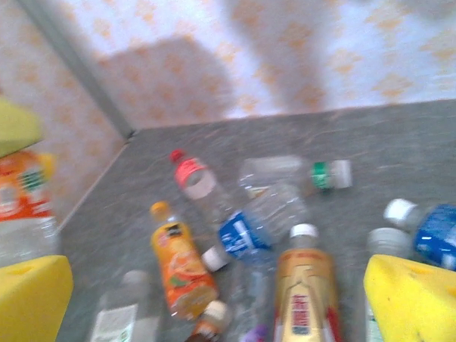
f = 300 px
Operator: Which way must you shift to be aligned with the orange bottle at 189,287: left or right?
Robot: Left, judging by the image.
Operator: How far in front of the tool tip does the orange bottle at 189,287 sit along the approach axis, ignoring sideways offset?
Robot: Roughly 18.8 cm.
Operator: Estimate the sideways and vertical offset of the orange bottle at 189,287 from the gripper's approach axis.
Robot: Move the gripper 3.4 cm to the left and 22.9 cm down.
